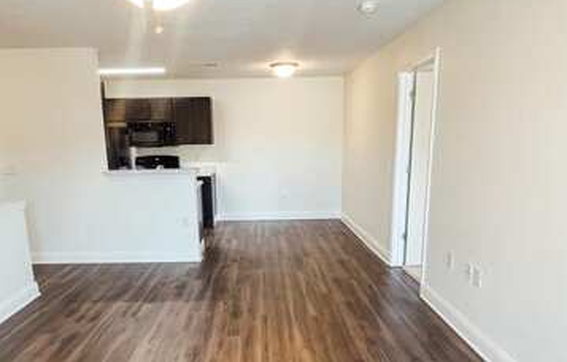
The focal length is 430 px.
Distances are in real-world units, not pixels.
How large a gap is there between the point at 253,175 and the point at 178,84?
6.42 ft

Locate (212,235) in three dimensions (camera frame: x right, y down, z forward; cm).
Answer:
(-111, 86, 638)

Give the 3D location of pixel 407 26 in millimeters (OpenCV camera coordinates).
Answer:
(1138, -1406, 4261)

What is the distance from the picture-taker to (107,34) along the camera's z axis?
13.8 feet

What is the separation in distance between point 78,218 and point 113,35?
2.08m

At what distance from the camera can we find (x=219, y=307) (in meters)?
3.55

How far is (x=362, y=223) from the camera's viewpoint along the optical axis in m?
6.08

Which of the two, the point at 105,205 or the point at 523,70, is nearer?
the point at 523,70

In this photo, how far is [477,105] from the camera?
118 inches

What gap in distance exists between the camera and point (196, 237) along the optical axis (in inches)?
197

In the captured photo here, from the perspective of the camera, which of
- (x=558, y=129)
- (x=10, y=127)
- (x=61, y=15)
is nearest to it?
(x=558, y=129)

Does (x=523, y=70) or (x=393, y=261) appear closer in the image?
(x=523, y=70)

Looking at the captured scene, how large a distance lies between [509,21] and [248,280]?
9.92ft

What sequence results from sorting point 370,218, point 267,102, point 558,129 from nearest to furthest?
point 558,129 → point 370,218 → point 267,102

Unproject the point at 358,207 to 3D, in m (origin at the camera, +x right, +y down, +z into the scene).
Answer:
(1.09, 0.42, 6.37)

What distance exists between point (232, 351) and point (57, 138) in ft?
11.1

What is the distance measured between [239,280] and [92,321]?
59.4 inches

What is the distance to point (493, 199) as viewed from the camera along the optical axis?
2.75m

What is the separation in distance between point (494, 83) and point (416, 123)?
5.64 ft

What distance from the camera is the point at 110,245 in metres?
4.95

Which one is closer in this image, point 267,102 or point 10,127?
point 10,127

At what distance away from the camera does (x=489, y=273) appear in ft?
8.99

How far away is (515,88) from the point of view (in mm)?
2574
